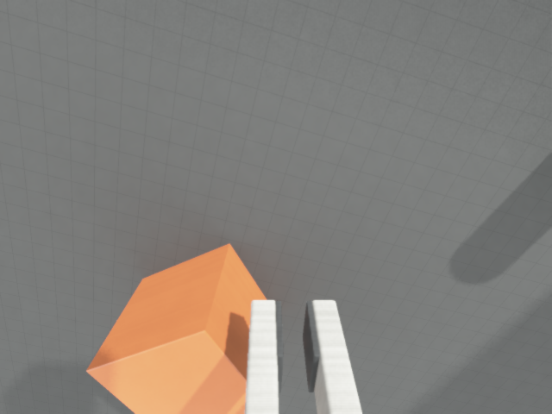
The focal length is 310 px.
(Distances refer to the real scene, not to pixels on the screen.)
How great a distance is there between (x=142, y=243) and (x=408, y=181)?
124 mm

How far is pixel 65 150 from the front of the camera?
0.128m

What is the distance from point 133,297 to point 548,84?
0.622 feet

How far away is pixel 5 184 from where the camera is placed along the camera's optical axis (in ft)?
0.444

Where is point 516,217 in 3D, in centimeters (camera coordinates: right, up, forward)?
(10.6, -0.5, 13.6)

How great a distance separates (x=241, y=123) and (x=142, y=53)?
0.042m

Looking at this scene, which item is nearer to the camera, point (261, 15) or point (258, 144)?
point (261, 15)

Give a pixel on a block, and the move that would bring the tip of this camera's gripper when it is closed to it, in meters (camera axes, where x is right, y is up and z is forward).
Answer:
[183,339], offset (-0.037, -0.004, -0.007)

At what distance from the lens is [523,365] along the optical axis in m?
0.180

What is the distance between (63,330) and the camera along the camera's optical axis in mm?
178

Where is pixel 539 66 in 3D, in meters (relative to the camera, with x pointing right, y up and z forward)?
(0.093, 0.049, 0.109)

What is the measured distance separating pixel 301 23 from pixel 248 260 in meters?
0.102

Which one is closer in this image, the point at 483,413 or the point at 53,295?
the point at 53,295

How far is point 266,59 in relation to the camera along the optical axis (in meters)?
0.110

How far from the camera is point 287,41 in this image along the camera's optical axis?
0.107 meters

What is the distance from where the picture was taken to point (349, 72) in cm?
11.1

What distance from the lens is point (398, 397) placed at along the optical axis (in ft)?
0.647

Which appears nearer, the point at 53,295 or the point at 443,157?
the point at 443,157
